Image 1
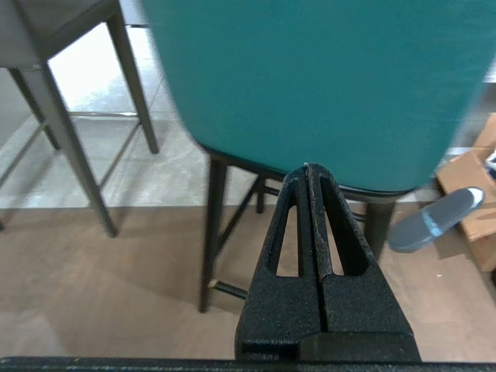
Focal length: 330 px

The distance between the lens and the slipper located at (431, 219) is 35.5 inches.
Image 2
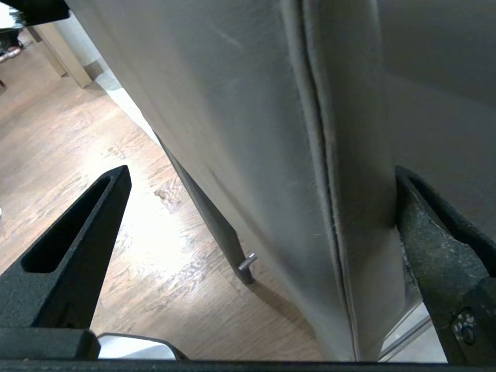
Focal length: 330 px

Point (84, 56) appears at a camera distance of 66.3 inches.
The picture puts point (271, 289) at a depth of 31.0 inches.
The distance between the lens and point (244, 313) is 30.1 inches.
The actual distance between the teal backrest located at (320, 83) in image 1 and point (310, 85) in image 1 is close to 0.4 inches.
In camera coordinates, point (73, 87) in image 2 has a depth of 70.9 inches.
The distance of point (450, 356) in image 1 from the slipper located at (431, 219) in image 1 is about 13.9 inches.
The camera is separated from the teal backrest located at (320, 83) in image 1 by 11.8 inches.
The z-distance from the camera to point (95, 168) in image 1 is 50.2 inches.
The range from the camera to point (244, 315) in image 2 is 30.0 inches.
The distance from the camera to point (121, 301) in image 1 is 35.1 inches.
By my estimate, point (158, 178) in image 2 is 43.7 inches from the camera.
